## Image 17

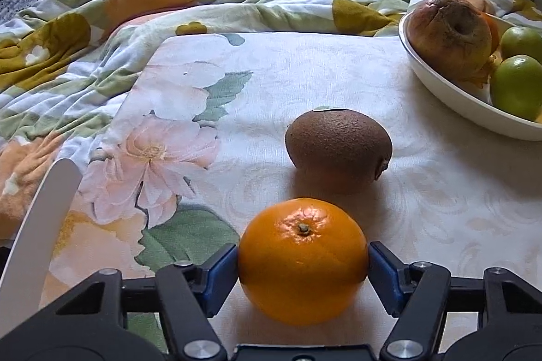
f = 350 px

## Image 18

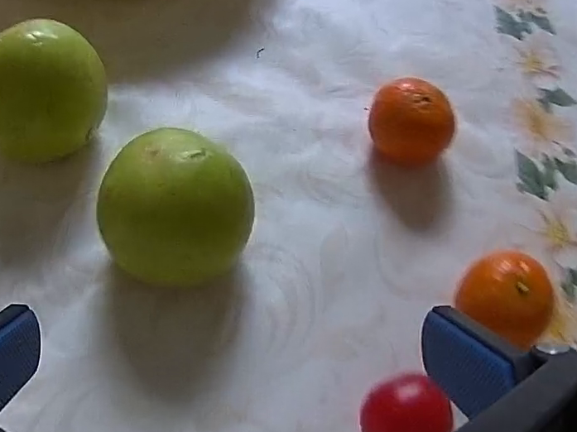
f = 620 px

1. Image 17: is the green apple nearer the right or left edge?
right
